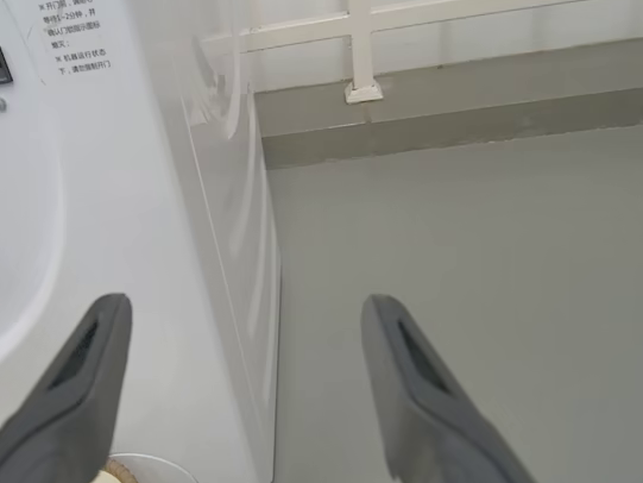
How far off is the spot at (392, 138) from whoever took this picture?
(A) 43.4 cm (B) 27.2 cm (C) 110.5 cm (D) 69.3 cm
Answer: C
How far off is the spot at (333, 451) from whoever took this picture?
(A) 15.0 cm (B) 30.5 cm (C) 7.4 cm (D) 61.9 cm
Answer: D
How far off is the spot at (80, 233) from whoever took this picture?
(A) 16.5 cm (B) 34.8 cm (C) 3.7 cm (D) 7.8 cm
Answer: B
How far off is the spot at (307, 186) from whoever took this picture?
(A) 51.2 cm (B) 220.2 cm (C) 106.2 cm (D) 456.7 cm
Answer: C
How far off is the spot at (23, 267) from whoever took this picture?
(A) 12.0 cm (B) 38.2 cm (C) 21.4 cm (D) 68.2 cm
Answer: B
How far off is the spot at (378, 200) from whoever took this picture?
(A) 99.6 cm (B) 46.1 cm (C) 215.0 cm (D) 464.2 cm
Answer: A
